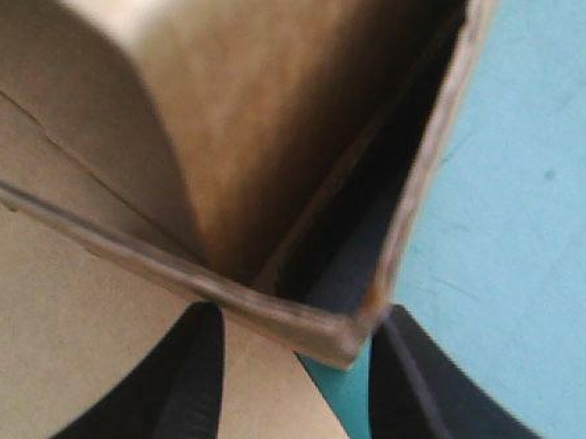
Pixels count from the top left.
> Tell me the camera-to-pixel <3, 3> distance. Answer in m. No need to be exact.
0.27 meters
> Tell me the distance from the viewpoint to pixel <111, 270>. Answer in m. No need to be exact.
0.25 meters
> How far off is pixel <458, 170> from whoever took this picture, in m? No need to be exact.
0.25 meters
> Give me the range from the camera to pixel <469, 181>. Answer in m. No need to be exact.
0.25 meters
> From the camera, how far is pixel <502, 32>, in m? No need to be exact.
0.26 meters
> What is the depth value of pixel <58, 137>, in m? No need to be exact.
0.26 meters
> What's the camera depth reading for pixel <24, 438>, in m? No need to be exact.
0.24 meters
